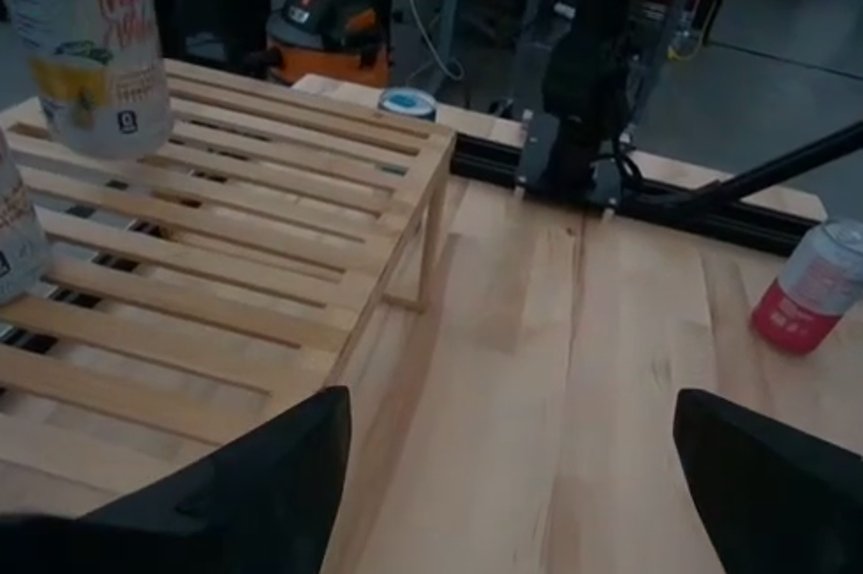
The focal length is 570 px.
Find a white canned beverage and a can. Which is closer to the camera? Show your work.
White canned beverage: pixel (88, 36), depth ≈ 24.2 cm
Can: pixel (837, 261), depth ≈ 47.3 cm
Compare the depths: 24.2 < 47.3
Closer: white canned beverage
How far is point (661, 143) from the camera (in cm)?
284.2
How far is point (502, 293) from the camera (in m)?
0.544
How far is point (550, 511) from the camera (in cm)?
38.7
